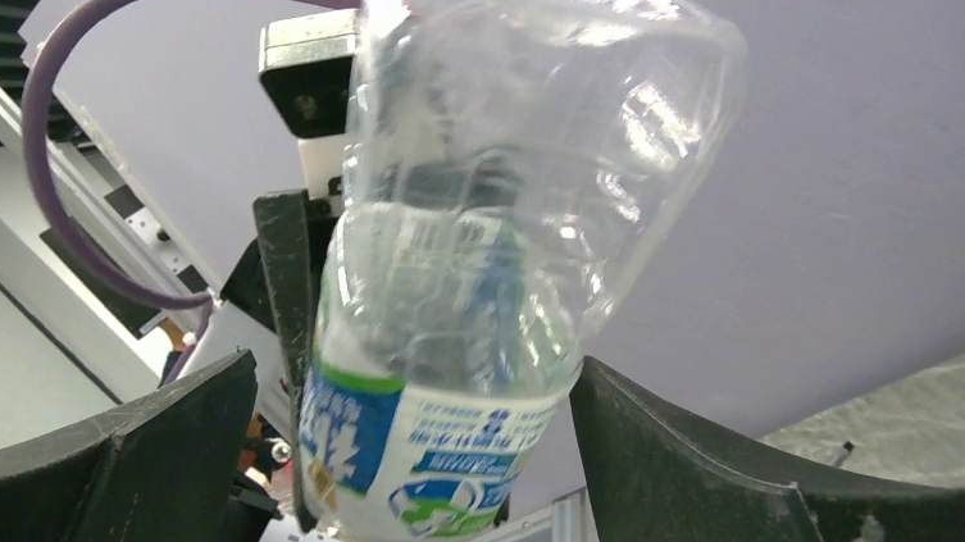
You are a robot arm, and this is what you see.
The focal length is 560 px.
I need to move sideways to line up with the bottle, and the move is 0.025 meters to the right.
